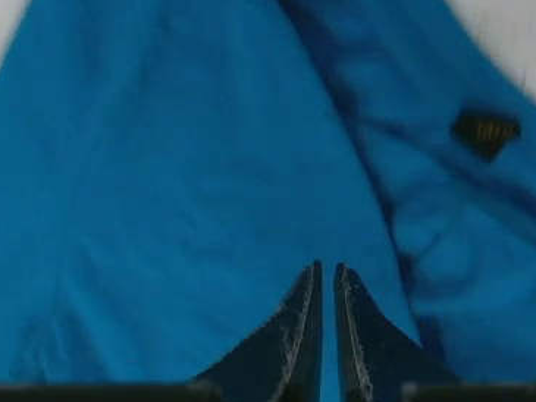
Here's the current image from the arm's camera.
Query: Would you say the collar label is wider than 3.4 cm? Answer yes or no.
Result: no
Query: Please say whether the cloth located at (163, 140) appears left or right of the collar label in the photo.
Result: left
